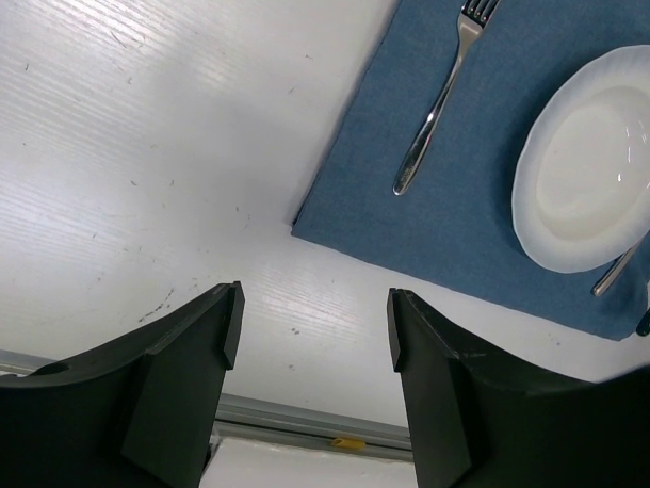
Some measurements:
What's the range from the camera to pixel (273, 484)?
452 mm
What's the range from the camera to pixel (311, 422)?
445 mm
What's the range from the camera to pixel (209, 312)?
121 mm
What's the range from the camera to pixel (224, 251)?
340 mm
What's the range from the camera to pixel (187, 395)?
103 mm
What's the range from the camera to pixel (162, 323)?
106 mm
